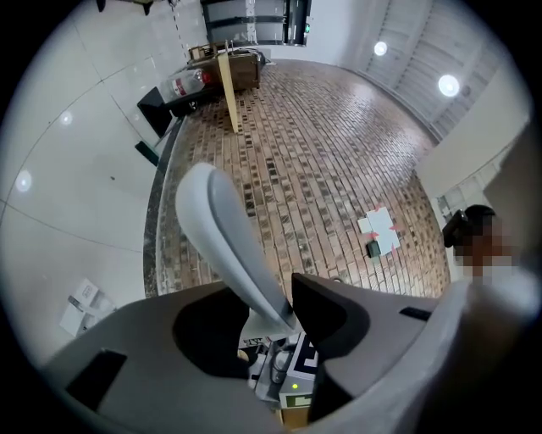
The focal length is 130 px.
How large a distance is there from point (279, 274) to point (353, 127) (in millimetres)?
1509

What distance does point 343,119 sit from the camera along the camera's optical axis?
1.089 metres

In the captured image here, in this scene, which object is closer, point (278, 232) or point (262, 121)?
point (278, 232)

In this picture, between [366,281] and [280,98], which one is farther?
[280,98]

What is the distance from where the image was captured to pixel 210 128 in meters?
0.977

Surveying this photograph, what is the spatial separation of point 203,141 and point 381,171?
4.932ft

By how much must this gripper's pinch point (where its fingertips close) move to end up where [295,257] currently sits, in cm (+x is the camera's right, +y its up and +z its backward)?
(11.2, -16.4, -50.8)

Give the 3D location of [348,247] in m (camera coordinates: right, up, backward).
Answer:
(0.421, -0.187, -0.632)

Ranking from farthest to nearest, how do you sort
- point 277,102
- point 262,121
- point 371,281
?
point 277,102 > point 262,121 > point 371,281

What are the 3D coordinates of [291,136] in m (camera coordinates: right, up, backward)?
(0.159, 0.633, -0.934)

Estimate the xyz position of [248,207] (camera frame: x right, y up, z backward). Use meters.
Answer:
(-0.132, 0.039, -0.708)

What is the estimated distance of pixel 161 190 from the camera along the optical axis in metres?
0.727

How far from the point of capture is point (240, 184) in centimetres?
76.1

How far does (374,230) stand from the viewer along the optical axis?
2.178 feet

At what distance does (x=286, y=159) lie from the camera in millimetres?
837

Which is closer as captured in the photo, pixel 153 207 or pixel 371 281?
pixel 371 281

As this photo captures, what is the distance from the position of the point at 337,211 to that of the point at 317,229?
6.96 inches

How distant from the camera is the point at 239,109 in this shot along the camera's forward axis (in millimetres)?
1095

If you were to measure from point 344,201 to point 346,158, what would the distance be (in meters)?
0.394

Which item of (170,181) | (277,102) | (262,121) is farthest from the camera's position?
(277,102)

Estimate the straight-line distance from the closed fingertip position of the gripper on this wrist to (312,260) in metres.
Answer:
0.571

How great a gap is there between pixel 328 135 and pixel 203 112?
1.341 metres

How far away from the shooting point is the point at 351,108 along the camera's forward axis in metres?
1.231

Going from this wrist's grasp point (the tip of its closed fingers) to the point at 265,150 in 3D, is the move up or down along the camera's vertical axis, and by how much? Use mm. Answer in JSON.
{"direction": "up", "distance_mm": 515}

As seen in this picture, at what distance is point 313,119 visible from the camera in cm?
104.2

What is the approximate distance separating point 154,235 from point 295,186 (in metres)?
0.928

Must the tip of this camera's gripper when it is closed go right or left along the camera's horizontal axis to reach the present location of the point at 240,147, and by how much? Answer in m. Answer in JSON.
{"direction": "left", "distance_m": 0.240}
